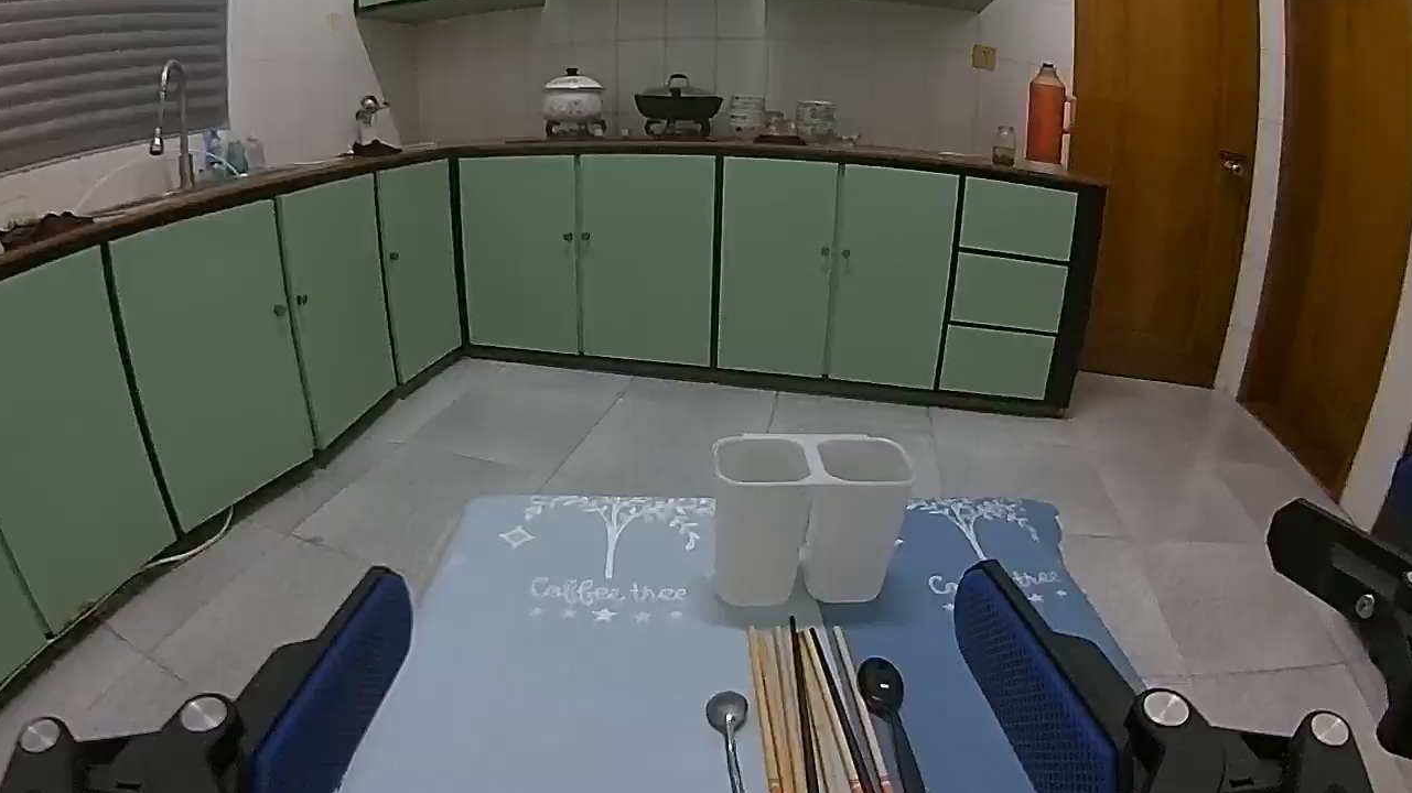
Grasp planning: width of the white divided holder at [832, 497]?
0.146m

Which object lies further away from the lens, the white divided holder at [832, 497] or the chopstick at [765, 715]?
the white divided holder

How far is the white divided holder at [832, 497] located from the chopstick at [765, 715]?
0.167m

